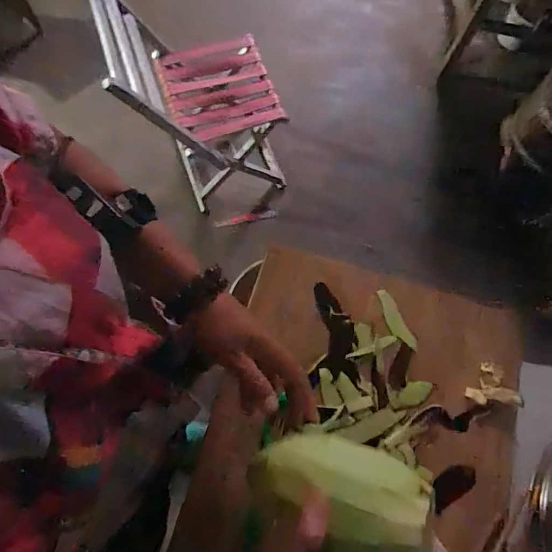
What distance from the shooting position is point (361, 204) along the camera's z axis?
65.43 inches

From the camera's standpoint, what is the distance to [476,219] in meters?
1.570

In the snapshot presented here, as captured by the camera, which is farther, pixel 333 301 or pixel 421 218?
pixel 421 218

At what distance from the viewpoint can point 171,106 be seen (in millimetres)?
1247

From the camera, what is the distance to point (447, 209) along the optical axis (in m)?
1.626

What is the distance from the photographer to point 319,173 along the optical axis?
5.738ft

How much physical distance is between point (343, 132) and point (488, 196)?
63.5 cm

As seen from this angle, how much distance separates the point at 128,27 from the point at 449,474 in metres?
1.220

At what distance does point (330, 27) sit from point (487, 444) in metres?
2.066

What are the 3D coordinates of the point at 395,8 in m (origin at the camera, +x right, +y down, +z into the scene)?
(0.544, -1.218, 1.833)

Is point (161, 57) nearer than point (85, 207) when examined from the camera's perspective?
No

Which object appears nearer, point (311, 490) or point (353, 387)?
point (311, 490)

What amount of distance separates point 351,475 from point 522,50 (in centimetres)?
174.1

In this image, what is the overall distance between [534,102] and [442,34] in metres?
0.518

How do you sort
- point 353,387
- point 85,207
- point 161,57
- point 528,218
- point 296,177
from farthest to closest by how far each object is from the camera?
1. point 296,177
2. point 528,218
3. point 161,57
4. point 353,387
5. point 85,207

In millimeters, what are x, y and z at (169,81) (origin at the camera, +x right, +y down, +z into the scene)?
(-329, -602, 1273)

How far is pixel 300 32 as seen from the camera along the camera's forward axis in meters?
2.078

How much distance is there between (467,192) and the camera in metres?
1.623

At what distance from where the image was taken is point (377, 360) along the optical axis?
0.544 metres

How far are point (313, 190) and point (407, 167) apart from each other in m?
0.416

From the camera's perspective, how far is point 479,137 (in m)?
1.568

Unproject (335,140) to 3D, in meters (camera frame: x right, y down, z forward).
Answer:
(0.255, -0.580, 1.765)

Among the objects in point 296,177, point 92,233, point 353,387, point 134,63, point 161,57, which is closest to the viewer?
point 92,233
